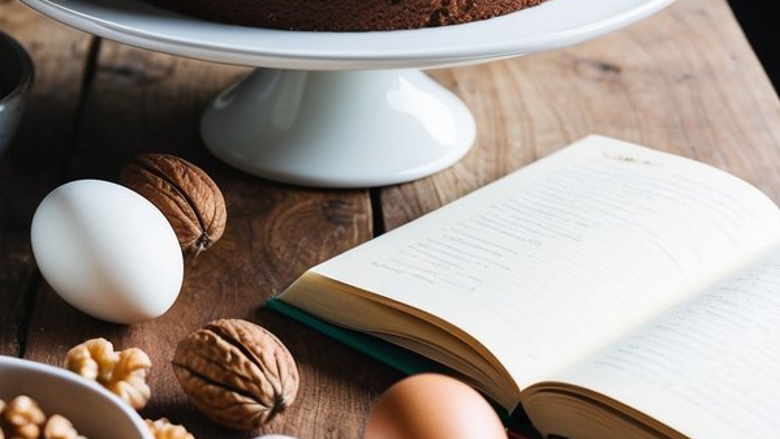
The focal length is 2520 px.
distance between the white cake stand at (340, 74) and the open recipe book at (595, 314): 18.5 cm.
spatial distance the surface at (625, 176) to the surface at (422, 263): 11.0 cm.
farther object (the white cake stand | the open recipe book): The white cake stand.
dist the surface at (70, 325) to the surface at (124, 249): 4.0 cm.
the surface at (625, 176) observed depth: 100.8 cm.
the surface at (124, 249) distance from viewpoint: 91.9 cm.
the surface at (70, 325) camera depth: 93.6 cm.
